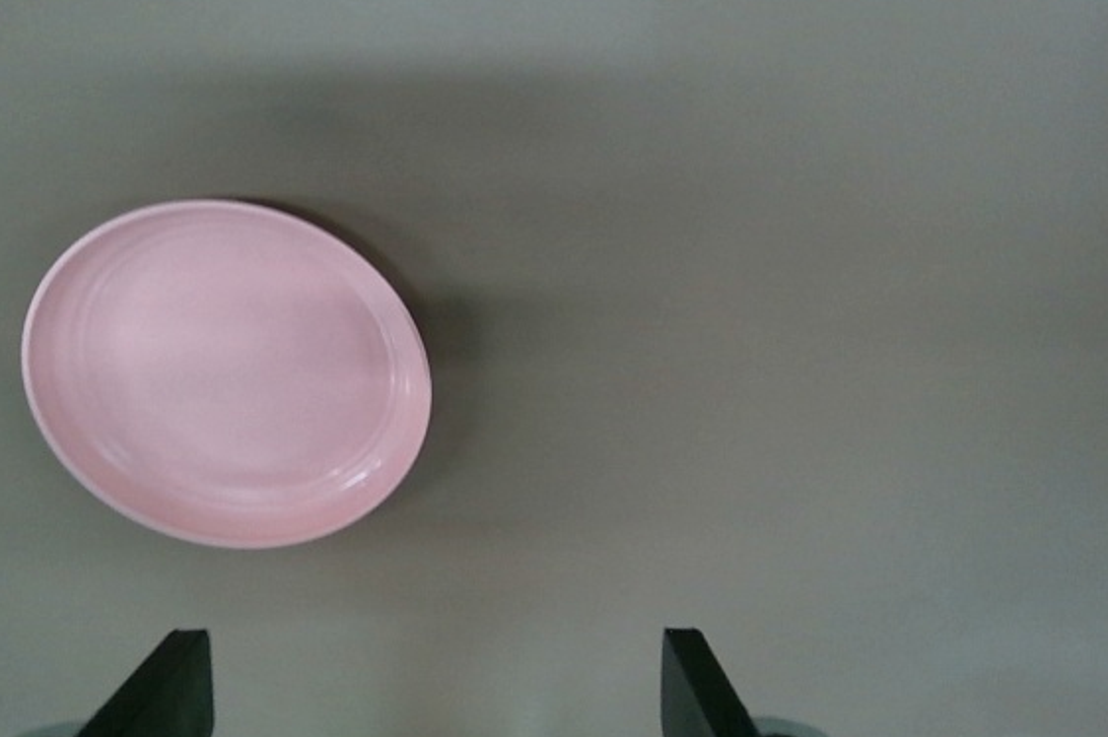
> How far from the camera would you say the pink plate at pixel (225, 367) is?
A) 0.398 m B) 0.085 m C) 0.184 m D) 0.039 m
A)
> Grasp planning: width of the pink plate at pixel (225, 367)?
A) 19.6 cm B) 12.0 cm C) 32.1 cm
A)
